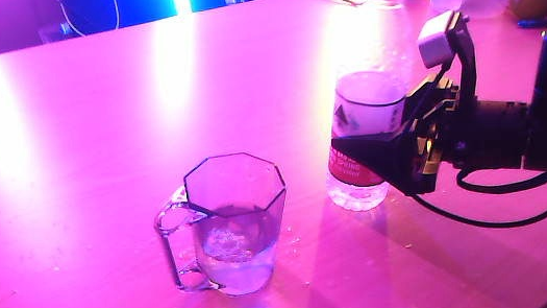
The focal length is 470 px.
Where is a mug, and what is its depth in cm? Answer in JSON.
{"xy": [228, 222], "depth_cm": 35.5}
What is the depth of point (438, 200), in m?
0.513
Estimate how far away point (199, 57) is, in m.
0.801
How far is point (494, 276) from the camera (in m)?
0.430
